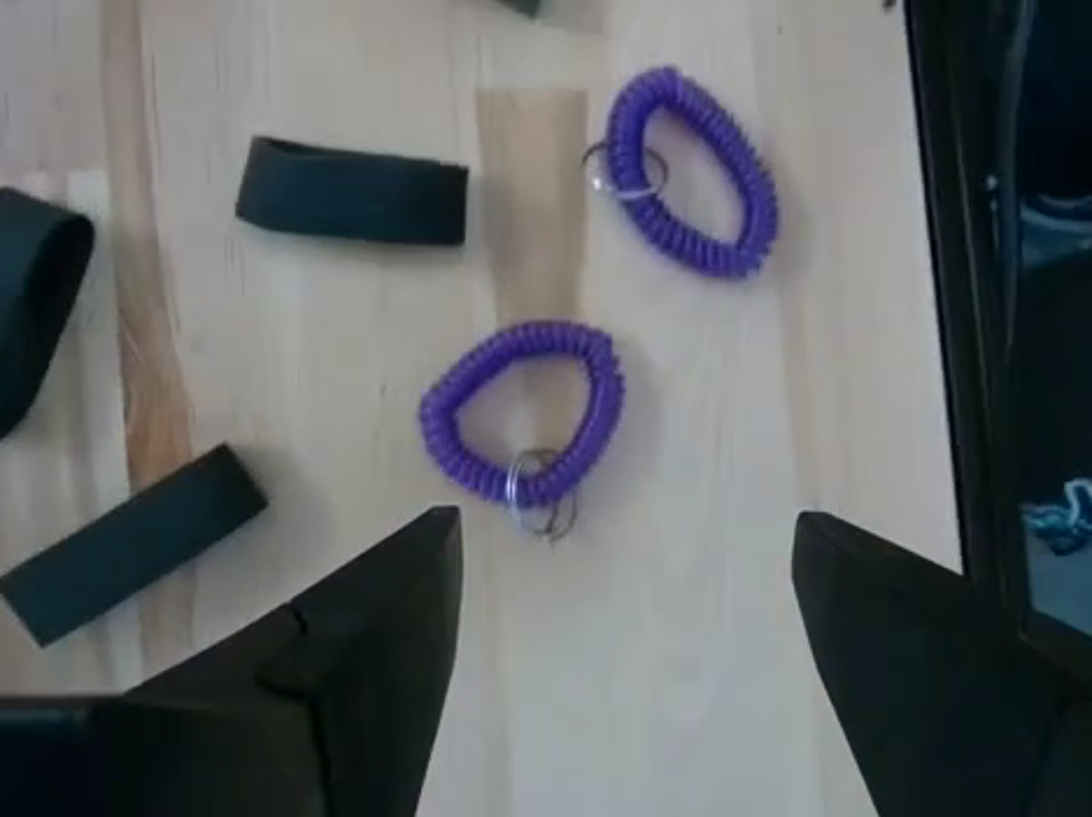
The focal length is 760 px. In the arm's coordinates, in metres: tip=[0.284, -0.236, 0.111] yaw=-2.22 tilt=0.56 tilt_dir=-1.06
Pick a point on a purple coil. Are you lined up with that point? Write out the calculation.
Purple coil: pixel (657, 89)
Where the gripper would land: (510, 548)
Error right in the image ≈ 0.035 m
Error up in the image ≈ 0.123 m
Image right, in the arm's axes = (cos(yaw), sin(yaw)) = (cos(-2.22), sin(-2.22)) = (-0.605, -0.797)
Image up, in the arm's axes = (-sin(yaw), cos(yaw)) = (0.797, -0.605)
Move = error right × image right + error up × image up = 0.035 × (-0.605, -0.797) + 0.123 × (0.797, -0.605) = (0.077, -0.102) m
Goal = tip + move = (0.284, -0.236) + (0.077, -0.102) = (0.361, -0.338) m
Length of the move = √(0.077² + (-0.102)²) = 0.128 m
Lined up (within 0.02 m)? 0.128 ≥ 0.02, so no
